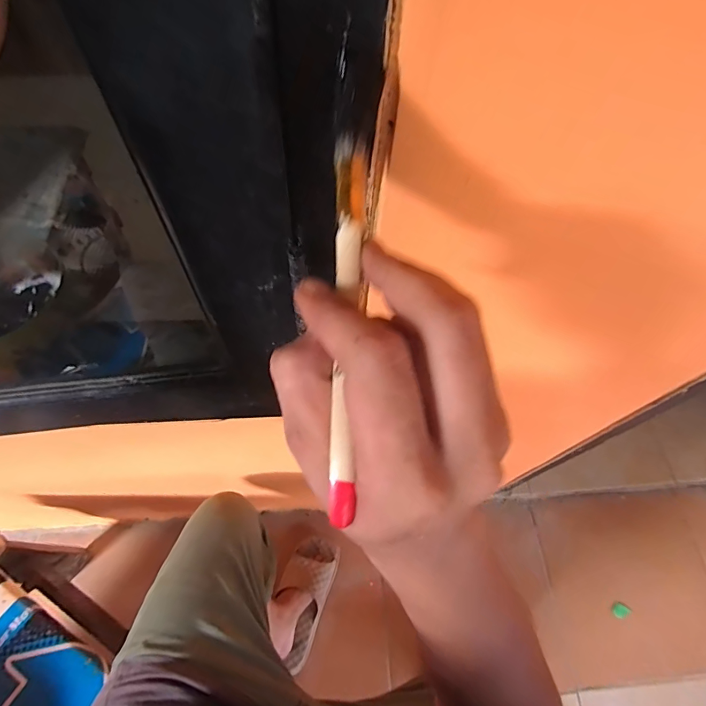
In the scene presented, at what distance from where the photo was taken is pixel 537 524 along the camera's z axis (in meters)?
1.011

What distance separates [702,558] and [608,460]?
30.2cm

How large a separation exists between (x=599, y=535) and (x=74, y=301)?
1275 mm

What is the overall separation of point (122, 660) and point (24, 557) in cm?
45.2

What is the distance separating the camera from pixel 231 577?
21.53 inches

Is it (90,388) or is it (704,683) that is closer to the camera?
(90,388)

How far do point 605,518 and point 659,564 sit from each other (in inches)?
6.05

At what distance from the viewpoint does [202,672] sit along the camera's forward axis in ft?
1.524

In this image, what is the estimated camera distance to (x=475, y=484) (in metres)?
0.122

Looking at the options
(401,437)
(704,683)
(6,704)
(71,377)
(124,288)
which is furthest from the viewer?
(704,683)

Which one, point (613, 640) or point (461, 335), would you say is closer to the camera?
point (461, 335)

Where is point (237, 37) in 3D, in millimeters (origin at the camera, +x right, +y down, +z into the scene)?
(-39, -106, 138)

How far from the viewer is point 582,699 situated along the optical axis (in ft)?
2.896

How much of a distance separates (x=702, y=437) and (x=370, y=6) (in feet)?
4.590

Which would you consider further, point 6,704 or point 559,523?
point 559,523

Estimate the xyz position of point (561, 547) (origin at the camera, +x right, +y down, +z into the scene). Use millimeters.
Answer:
(506, 472, 1001)

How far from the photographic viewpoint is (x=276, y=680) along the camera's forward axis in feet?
1.569

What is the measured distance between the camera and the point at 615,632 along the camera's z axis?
93.7cm

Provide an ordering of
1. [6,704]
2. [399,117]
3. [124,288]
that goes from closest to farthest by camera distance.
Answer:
[399,117], [6,704], [124,288]

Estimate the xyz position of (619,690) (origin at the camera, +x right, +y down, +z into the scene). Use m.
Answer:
(0.575, 0.729, 0.891)

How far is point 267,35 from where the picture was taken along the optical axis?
13.9 cm

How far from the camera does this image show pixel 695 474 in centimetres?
111.1

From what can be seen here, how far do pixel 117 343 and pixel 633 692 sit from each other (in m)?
1.300
